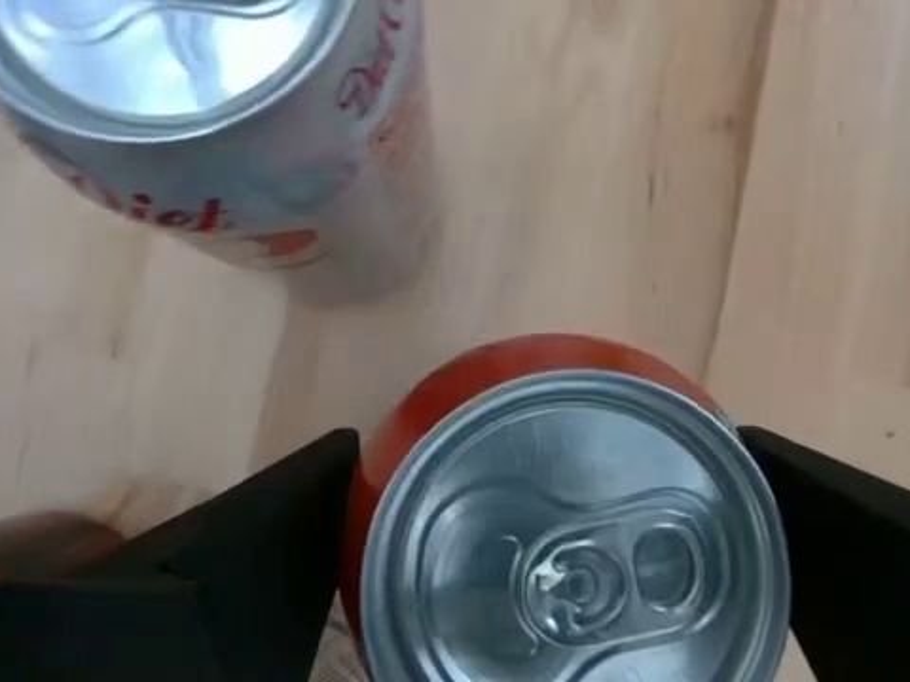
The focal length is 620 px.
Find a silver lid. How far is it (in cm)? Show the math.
Position in the image: (567, 540)
Edge pixels: (370, 525), (780, 525)
Size in the image = 780 - 370 = 410 px
Physical size: about 5.3 cm
Depth = focal length * physical size / size in the image = 620 * 5.3 / 410 = 8.0 cm
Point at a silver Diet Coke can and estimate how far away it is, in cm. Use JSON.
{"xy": [217, 133], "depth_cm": 7.6}
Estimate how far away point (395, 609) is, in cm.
7.5
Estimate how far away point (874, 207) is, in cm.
20.5
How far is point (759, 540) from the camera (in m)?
0.080
